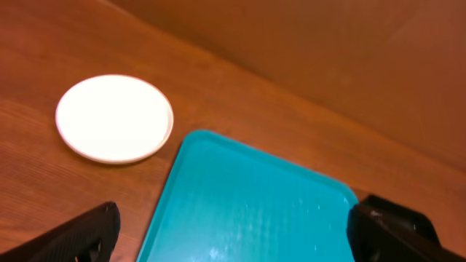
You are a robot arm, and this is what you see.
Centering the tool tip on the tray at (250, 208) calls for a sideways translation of 1.2 inches right.
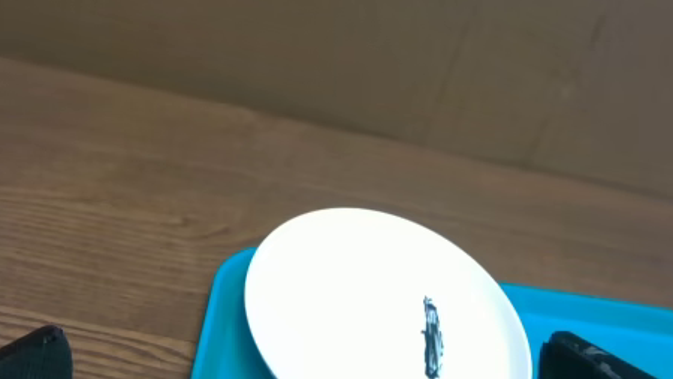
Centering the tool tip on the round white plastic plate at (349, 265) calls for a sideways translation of 1.3 inches right.
